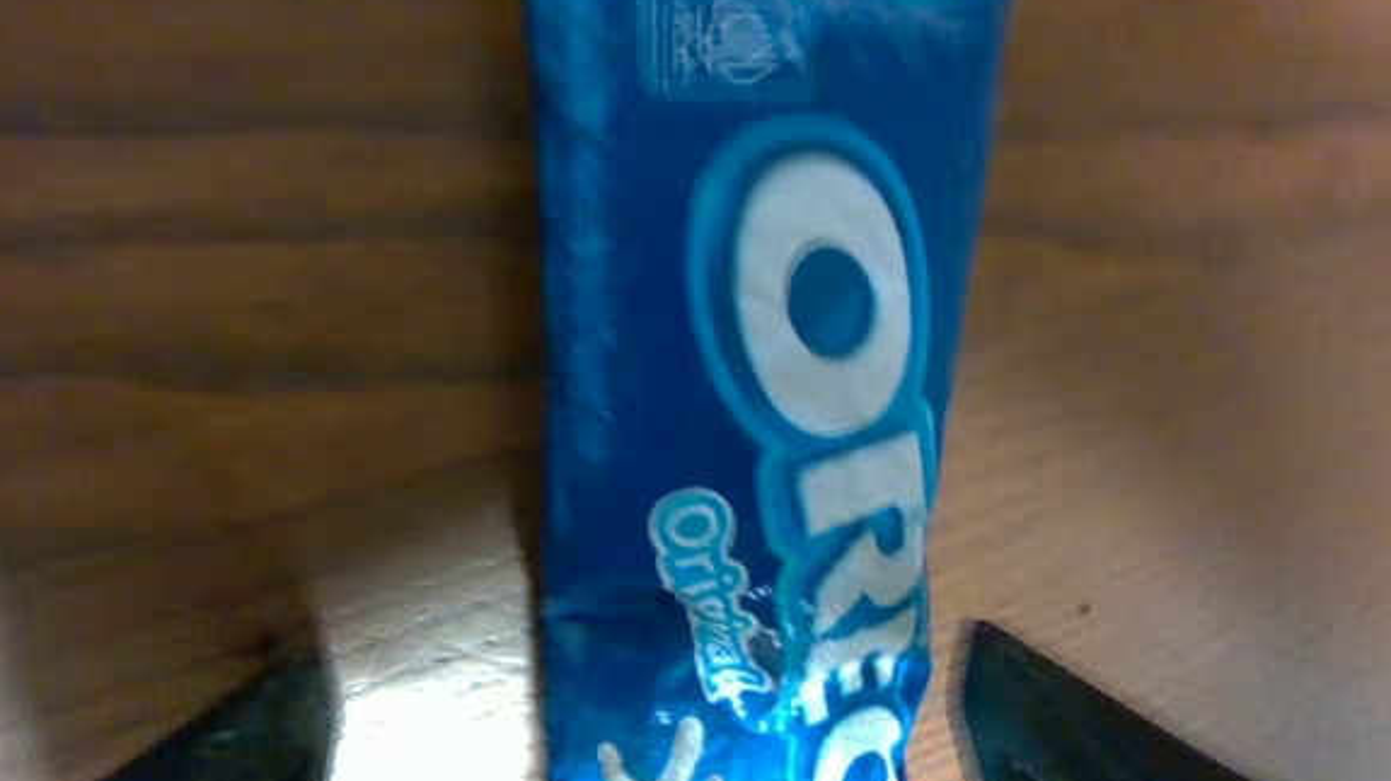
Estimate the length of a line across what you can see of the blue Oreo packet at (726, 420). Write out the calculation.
True size ≈ 4.8 cm
Endpoints: (545, 420), (944, 420)
Size in pixels = 944 − 545 = 399 px
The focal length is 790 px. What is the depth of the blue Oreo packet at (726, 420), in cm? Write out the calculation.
Distance = focal length × true size ÷ size in pixels = 790 × 4.8 ÷ 399 = 9.5 cm
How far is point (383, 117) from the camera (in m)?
0.096
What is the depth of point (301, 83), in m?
0.093
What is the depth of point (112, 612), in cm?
9.4
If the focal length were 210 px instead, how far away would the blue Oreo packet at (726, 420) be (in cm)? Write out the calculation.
Distance = focal length × true size ÷ size in pixels = 210 × 4.8 ÷ 399 = 2.5 cm
